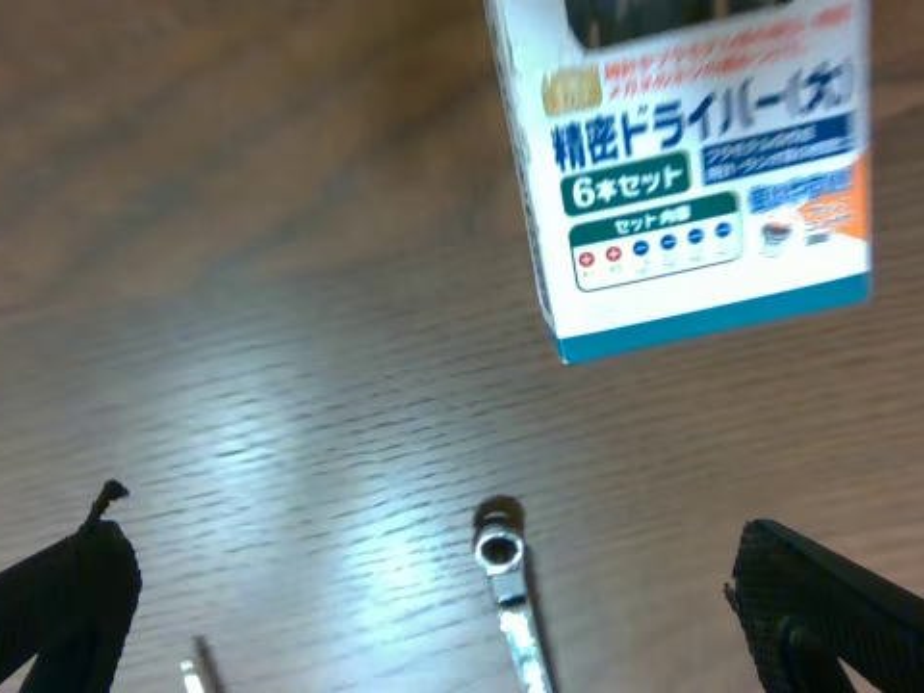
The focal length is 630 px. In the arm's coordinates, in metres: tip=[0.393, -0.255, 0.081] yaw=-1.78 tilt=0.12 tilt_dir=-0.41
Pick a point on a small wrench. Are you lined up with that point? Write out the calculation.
Small wrench: at (497, 541)
Where the gripper would land: (423, 369)
Error right in the image ≈ 0.023 m
Error up in the image ≈ -0.059 m
Image right, in the arm's axes = (cos(yaw), sin(yaw)) = (cos(-1.78), sin(-1.78)) = (-0.208, -0.978)
Image up, in the arm's axes = (-sin(yaw), cos(yaw)) = (0.978, -0.208)
Move = error right · image right + error up · image up = 0.023 · (-0.208, -0.978) + (-0.059) · (0.978, -0.208) = (-0.062, -0.010) m
Goal = tip + move = (0.393, -0.255) + (-0.062, -0.010) = (0.331, -0.265) m
Length of the move = √((-0.062)² + (-0.010)²) = 0.063 m
Lined up (within 0.02 m)? 0.063 ≥ 0.02, so no
